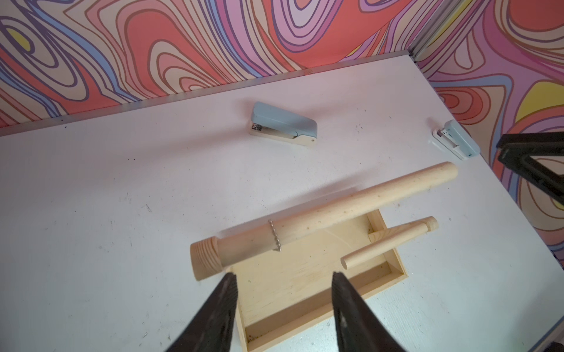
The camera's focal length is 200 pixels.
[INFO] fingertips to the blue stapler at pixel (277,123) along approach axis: 34.3 cm.
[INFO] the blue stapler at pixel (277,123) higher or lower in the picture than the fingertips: Higher.
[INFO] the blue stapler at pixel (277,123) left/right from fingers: 1.2 cm left.
